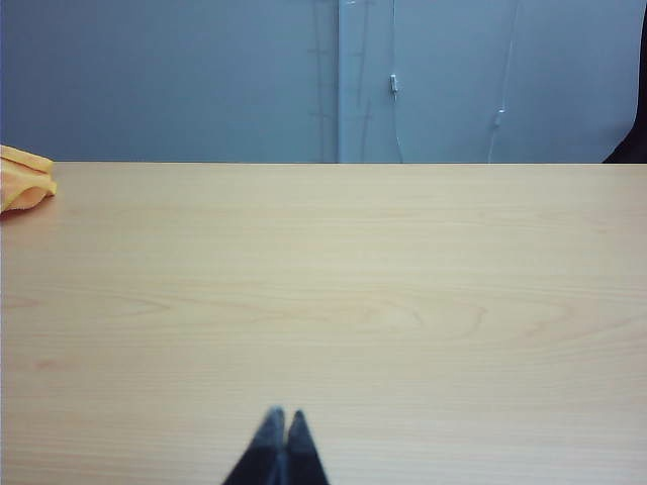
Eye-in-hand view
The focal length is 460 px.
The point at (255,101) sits 195.7 centimeters from the camera.
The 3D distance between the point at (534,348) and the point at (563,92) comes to 191.3 centimeters.
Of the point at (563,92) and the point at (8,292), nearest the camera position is the point at (8,292).
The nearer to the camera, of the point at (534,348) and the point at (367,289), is the point at (534,348).
